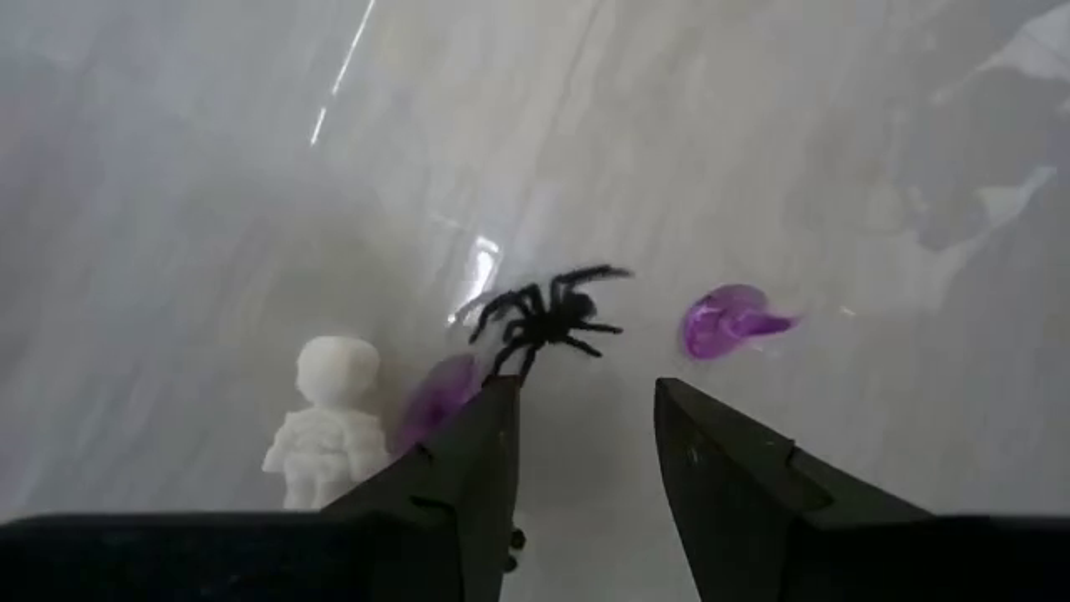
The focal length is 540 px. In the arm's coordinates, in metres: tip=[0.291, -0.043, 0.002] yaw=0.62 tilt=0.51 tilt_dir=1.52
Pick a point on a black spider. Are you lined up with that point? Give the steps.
Black spider: at (544, 318)
Where the gripper would land: (574, 396)
Offset right in the image ≈ -0.007 m
Offset up in the image ≈ 0.017 m
Image right, in the arm's axes = (cos(yaw), sin(yaw)) = (cos(0.62), sin(0.62)) = (0.814, 0.581)
Image up, in the arm's axes = (-sin(yaw), cos(yaw)) = (-0.581, 0.814)
Move = offset right · image right + offset up · image up = -0.007 · (0.814, 0.581) + 0.017 · (-0.581, 0.814) = (-0.016, 0.010) m
Goal = tip + move = (0.291, -0.043) + (-0.016, 0.010) = (0.275, -0.033) m
Length of the move = √((-0.016)² + 0.010²) = 0.019 m
Lined up (within 0.02 m)? 0.019 < 0.02, so yes
